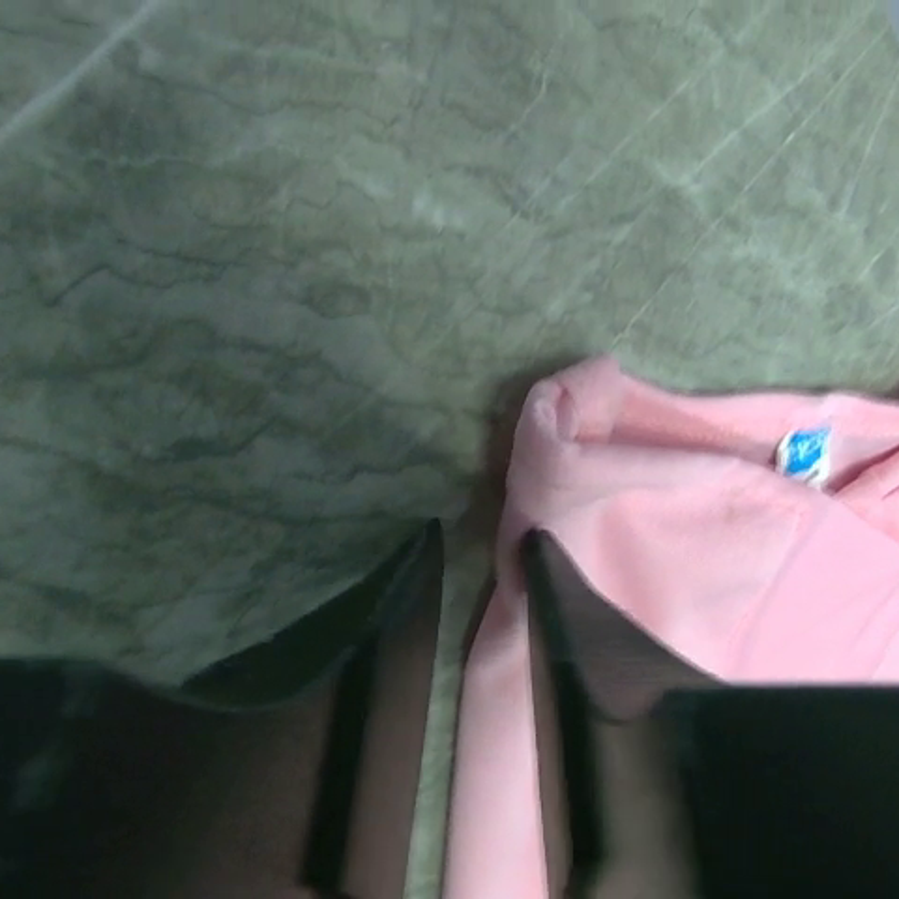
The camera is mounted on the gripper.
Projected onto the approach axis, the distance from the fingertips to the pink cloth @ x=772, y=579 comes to 1 inch.
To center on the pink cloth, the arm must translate right.
